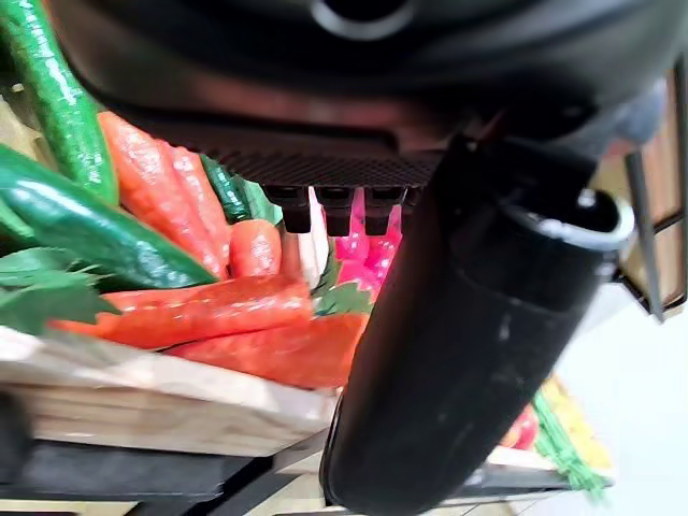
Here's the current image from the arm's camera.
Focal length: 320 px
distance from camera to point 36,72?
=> I'd estimate 17 centimetres.
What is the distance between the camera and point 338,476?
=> Roughly 9 centimetres.
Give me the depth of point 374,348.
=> Roughly 7 centimetres from the viewpoint.
